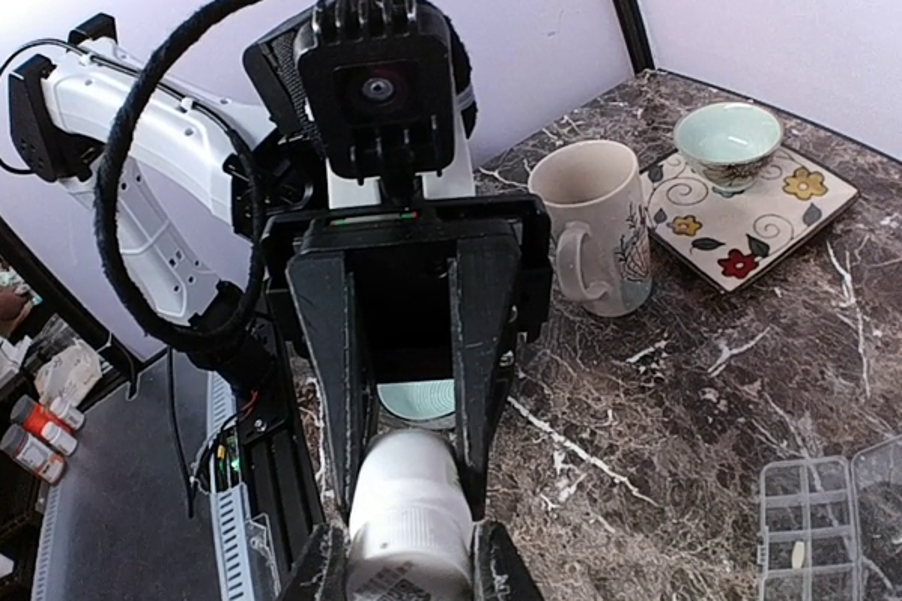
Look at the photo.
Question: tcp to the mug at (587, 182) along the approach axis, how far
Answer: About 35.9 cm, forward only.

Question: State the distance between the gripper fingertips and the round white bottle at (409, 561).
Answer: 1.6 cm, roughly.

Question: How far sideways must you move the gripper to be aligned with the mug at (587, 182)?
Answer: Should be 15.4 cm to the right.

